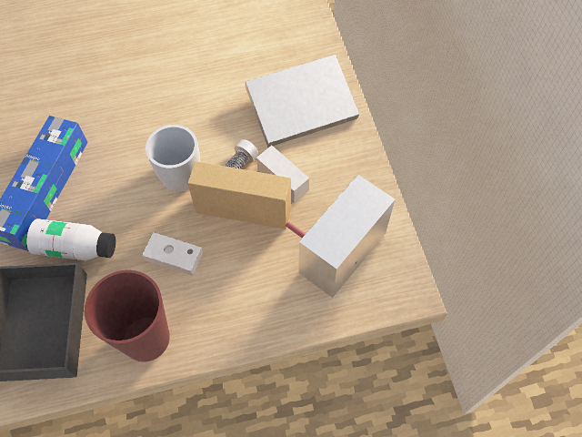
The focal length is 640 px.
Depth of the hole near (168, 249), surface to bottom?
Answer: 0.6 centimeters
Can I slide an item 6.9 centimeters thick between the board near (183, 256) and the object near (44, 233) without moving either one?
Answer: nope
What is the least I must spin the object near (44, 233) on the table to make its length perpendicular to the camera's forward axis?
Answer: 8°
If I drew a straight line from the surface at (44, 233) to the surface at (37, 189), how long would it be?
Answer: 6.1 centimeters
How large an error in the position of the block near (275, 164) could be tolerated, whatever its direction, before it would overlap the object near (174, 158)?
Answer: 7.2 centimeters
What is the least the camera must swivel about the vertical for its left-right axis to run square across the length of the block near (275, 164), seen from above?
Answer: 44°
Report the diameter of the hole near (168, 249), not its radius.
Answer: 1.2 centimeters
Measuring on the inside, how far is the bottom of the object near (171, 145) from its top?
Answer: 6.7 centimeters
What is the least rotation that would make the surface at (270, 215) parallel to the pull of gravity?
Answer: 0°
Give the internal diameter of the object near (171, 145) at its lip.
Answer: 5.7 centimeters
